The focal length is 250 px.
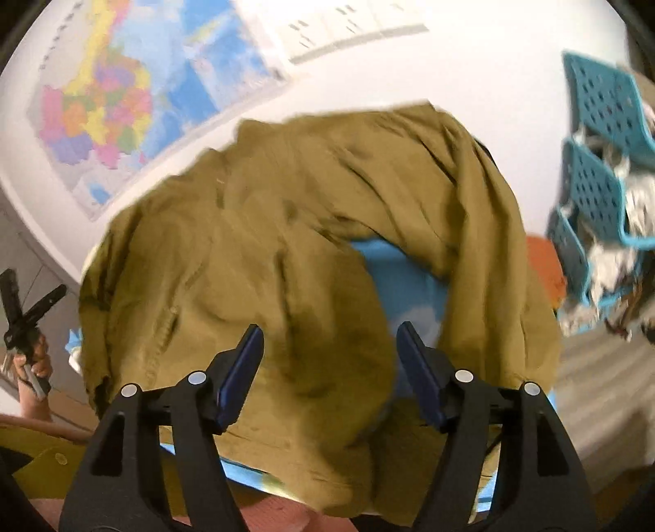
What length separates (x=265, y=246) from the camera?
0.268m

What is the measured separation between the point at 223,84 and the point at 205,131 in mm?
123

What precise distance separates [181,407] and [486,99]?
621mm

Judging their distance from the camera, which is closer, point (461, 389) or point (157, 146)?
point (461, 389)

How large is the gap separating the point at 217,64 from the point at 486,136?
1.923ft

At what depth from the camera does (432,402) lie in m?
0.070

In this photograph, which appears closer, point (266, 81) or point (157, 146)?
point (266, 81)

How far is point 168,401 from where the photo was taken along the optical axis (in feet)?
0.216

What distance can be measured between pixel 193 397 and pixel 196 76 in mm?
573

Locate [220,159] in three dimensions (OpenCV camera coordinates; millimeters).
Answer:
(-181, -191, 391)

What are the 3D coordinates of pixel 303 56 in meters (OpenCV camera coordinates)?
(-0.036, -0.391, 0.346)

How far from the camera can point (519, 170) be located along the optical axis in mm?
457

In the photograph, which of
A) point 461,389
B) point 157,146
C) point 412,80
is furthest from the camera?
point 157,146

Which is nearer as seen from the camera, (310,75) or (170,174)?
(310,75)

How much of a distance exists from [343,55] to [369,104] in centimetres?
11.5

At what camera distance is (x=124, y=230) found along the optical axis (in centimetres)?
35.6

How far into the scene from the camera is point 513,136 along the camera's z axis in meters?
0.398

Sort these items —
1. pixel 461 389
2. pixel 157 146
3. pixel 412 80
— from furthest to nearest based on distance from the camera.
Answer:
pixel 157 146 > pixel 412 80 > pixel 461 389

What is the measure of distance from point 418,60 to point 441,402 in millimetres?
523

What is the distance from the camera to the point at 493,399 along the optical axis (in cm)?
6.3

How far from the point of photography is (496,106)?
1.179 ft

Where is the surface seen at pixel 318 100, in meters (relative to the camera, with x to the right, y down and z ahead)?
(-0.010, -0.330, 0.420)

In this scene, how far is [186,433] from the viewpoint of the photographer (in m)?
0.051
